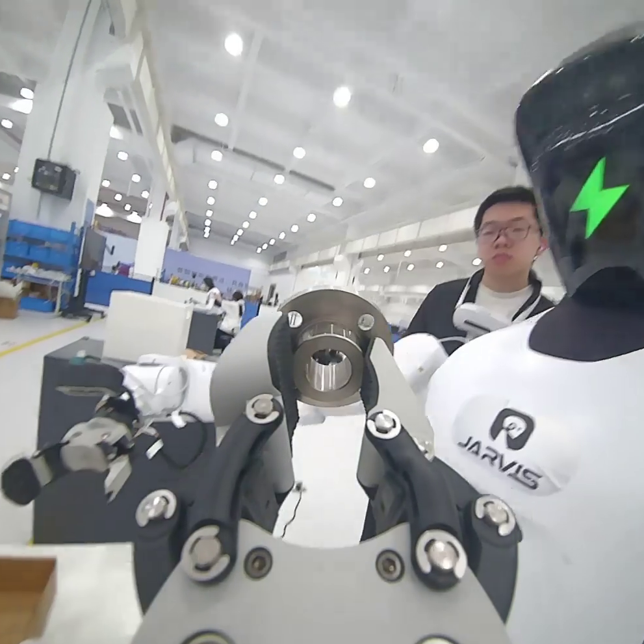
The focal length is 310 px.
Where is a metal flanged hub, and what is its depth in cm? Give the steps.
Pixel: (335, 325)
Opposite edges: (329, 288), (351, 402)
Apparent size = √((351 - 329)² + (402 - 288)²) = 116 px
Physical size ≈ 4.8 cm
Distance = focal length × physical size / apparent size = 310 × 4.8 / 116 = 12.8 cm
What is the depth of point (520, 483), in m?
0.224
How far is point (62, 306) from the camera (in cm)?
551.9
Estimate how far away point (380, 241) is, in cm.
830.3
